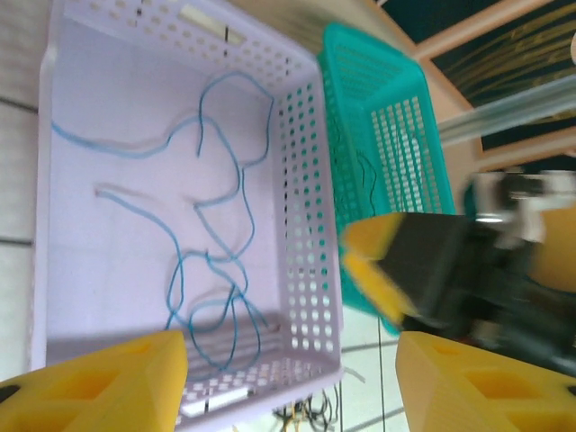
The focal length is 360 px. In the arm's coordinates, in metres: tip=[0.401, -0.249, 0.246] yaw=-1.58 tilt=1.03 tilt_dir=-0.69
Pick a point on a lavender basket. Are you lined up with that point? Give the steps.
Lavender basket: pixel (310, 270)
Going straight down, the gripper lands at: (52, 327)
Error right in the picture: about 0.217 m
Error up in the picture: about 0.056 m
Picture right, in the arm's axes = (cos(yaw), sin(yaw)) = (cos(-1.58), sin(-1.58)) = (-0.009, -1.000)
Picture up, in the arm's axes = (-sin(yaw), cos(yaw)) = (1.000, -0.009)
Move = error right * picture right + error up * picture up = 0.217 * (-0.009, -1.000) + 0.056 * (1.000, -0.009) = (0.054, -0.218) m
Goal = tip + move = (0.401, -0.249) + (0.054, -0.218) = (0.455, -0.467) m
Length of the move = sqrt(0.054^2 + (-0.218)^2) = 0.225 m
Lined up (within 0.02 m)? 0.225 >= 0.02, so no
